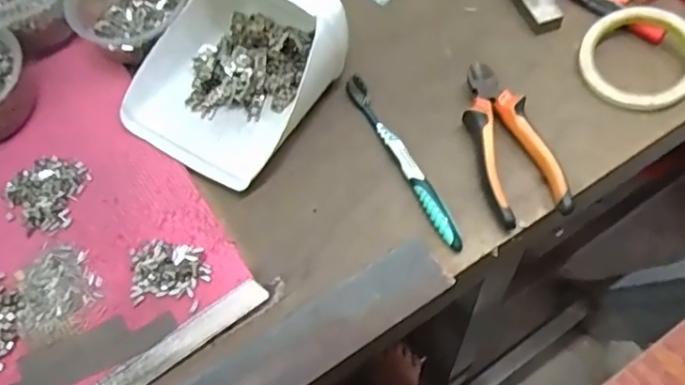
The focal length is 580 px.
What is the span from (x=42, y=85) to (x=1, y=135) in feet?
0.19

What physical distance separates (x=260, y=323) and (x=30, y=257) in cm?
19.5

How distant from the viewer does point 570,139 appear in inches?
18.98

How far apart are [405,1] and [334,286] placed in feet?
1.01

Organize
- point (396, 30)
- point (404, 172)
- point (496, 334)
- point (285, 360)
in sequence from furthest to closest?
point (496, 334)
point (396, 30)
point (404, 172)
point (285, 360)

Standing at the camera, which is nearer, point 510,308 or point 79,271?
point 79,271

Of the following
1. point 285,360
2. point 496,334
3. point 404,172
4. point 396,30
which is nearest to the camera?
point 285,360

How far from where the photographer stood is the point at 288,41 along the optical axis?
0.53 metres

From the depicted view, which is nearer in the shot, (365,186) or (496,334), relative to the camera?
(365,186)

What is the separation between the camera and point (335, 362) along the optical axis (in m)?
0.41

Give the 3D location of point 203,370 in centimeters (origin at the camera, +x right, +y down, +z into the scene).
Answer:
(-9.9, 12.7, 41.3)

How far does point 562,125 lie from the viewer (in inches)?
19.34

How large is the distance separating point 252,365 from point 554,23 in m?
0.40

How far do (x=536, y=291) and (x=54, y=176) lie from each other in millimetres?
799

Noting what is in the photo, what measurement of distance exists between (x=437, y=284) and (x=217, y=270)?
16.7cm

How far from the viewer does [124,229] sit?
468mm

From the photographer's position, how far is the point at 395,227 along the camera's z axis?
17.86 inches

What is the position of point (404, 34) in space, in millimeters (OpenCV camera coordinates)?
(60, -153, 556)

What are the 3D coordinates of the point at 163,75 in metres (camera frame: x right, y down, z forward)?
(-0.160, -0.105, 0.519)

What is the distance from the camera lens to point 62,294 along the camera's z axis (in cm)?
44.1

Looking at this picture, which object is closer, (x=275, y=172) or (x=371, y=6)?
(x=275, y=172)

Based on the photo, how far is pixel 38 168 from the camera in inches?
18.91

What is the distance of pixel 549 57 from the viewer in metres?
0.53
